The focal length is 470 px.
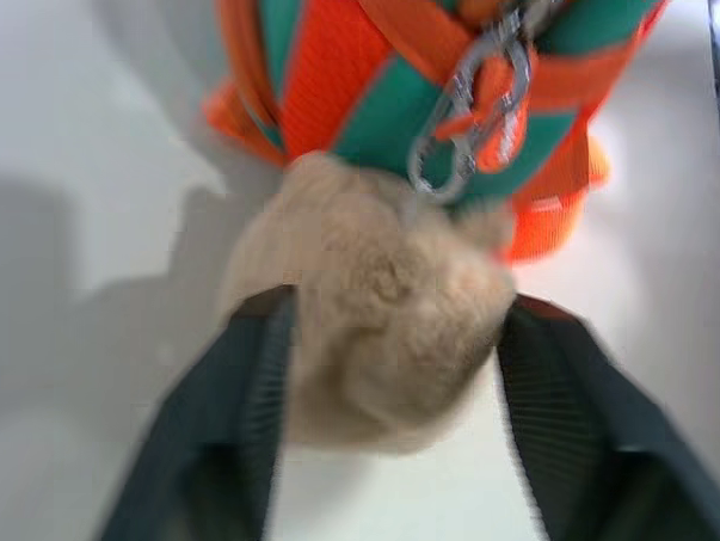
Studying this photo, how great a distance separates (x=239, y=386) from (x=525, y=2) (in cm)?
8.4

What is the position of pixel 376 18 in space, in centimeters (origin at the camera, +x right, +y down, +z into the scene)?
(0.3, -5.3, 9.8)

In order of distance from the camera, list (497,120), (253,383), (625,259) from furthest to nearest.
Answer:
(625,259) → (497,120) → (253,383)

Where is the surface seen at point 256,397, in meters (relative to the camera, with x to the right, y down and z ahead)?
(-0.015, 0.018, 0.066)

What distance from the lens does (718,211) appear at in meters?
0.25

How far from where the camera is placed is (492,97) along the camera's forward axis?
93 millimetres

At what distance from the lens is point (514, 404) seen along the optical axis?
85 mm

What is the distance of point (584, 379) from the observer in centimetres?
6.8

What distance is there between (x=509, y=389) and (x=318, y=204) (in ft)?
0.18

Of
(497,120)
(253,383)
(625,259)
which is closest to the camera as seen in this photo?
(253,383)

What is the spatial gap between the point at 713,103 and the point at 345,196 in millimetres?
301

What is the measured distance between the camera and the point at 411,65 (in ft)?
0.32

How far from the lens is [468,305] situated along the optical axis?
86 mm

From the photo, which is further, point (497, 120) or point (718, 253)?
point (718, 253)

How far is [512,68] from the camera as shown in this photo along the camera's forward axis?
0.297 feet

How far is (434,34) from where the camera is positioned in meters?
0.09

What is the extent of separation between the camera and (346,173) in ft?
0.38

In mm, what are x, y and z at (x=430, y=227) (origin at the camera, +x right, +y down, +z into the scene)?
(14, -9, 93)

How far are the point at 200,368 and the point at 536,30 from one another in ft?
0.29

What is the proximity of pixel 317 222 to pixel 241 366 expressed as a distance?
4.3cm

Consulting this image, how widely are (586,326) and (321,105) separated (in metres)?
0.08

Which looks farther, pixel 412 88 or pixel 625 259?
pixel 625 259
